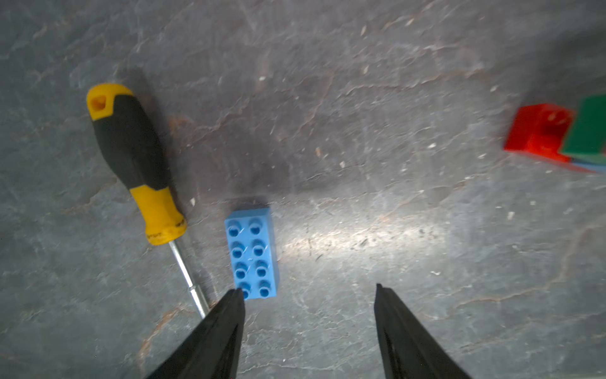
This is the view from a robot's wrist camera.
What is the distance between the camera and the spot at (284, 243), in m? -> 0.180 metres or so.
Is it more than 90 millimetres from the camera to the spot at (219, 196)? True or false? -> True
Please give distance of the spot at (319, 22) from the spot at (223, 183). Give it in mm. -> Looks like 133 millimetres.
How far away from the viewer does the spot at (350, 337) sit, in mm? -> Approximately 196 millimetres.
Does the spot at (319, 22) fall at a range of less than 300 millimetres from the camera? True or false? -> True
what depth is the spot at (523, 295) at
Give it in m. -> That's 0.187 metres.
